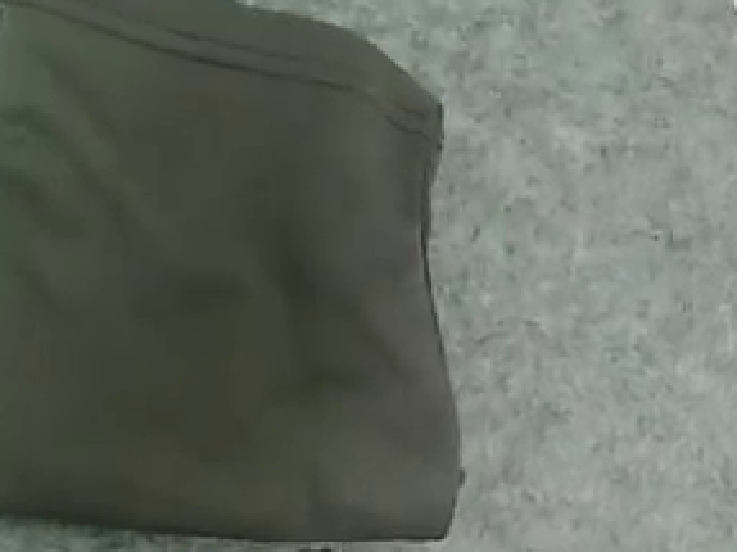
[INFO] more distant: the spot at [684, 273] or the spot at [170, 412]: The spot at [684, 273].
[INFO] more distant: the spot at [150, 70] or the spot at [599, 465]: The spot at [599, 465].
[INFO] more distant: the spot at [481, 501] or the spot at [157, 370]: The spot at [481, 501].
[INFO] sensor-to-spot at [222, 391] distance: 0.34 m.
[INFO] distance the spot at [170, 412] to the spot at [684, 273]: 0.23 m.
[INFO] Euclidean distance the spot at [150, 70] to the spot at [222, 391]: 0.10 m.
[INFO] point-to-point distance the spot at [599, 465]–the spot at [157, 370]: 0.17 m.
